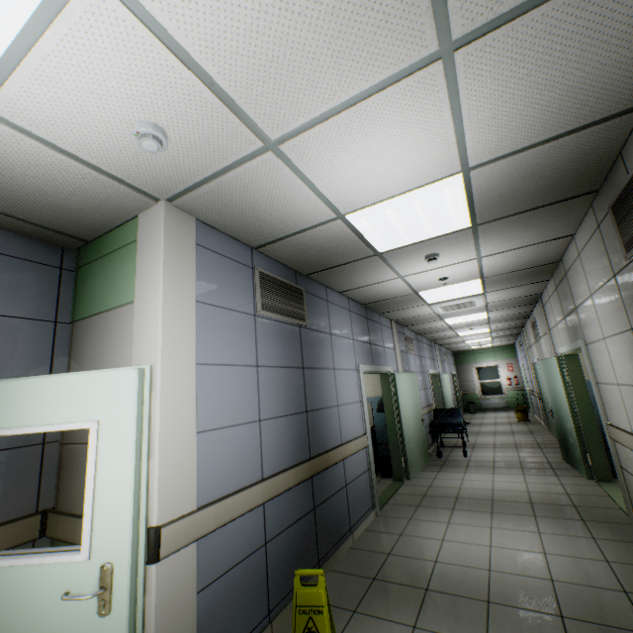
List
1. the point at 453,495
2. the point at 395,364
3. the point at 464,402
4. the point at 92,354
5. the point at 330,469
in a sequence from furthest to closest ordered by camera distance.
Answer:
the point at 464,402 > the point at 395,364 > the point at 453,495 > the point at 330,469 > the point at 92,354

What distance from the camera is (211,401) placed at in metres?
2.41

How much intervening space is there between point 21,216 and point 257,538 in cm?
308

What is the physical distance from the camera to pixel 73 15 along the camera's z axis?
1197mm

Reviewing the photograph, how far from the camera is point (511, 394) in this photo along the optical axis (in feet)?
53.0

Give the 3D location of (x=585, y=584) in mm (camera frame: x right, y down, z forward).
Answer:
(2333, 2325, 2750)

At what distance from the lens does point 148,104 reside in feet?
5.17

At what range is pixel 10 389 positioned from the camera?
1848mm

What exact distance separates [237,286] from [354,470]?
3.01m

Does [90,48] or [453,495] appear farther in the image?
[453,495]

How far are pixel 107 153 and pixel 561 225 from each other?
13.3 ft

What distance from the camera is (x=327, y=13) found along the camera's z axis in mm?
1266

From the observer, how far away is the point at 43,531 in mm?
2336

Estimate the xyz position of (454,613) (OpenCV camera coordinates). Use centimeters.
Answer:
(111, 239, 254)

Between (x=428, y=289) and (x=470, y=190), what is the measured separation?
2747mm

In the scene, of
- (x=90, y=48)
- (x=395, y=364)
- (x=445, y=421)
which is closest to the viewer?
(x=90, y=48)

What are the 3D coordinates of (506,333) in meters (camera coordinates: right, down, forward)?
(7.15, 0.65, 11.89)

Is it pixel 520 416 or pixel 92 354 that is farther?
pixel 520 416

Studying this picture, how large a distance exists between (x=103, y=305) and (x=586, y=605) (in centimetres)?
453

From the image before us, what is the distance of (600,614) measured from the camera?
239cm

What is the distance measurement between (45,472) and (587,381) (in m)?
7.59

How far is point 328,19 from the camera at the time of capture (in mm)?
1286

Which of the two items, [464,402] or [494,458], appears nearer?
[494,458]
